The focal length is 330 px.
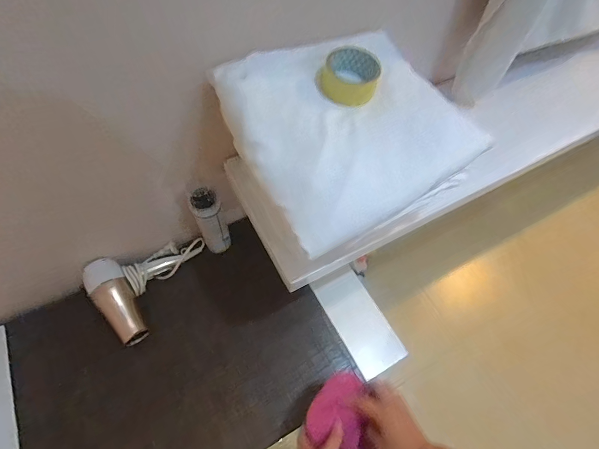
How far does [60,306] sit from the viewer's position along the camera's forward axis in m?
0.760

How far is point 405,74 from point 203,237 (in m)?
0.575

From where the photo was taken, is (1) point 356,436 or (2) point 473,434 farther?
(2) point 473,434

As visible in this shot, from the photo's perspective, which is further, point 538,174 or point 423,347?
point 423,347

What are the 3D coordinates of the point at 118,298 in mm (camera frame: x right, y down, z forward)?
(-397, 162, 714)

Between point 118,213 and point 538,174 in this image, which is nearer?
point 118,213

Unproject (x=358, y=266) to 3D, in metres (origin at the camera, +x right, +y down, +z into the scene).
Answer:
(0.247, 0.177, 1.366)

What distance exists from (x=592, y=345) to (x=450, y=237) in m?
0.808

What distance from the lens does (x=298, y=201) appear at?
45.5 centimetres

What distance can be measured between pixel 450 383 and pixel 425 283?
0.449 metres

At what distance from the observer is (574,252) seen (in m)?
1.456

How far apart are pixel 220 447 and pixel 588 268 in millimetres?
1614

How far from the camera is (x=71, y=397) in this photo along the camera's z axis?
0.694 metres

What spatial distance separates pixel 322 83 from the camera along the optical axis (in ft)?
1.688

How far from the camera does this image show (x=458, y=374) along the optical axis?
1.432 metres

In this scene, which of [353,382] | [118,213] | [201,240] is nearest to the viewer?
[353,382]

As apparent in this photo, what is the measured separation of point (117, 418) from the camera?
680 millimetres

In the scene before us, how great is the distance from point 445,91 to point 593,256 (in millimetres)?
1150

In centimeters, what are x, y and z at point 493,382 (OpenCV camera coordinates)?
(80.5, 65.5, 134.9)

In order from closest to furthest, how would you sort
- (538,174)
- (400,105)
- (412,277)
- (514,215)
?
1. (400,105)
2. (538,174)
3. (514,215)
4. (412,277)

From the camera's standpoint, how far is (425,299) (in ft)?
4.768

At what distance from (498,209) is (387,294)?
0.584 metres

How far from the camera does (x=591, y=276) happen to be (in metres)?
1.399
